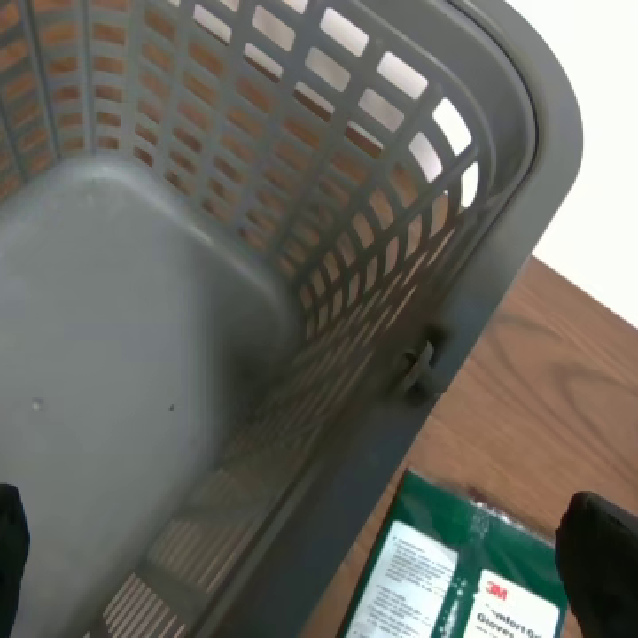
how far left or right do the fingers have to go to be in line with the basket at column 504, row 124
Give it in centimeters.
Right by 8.8 centimeters.
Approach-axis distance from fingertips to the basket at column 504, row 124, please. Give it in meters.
0.181 meters.
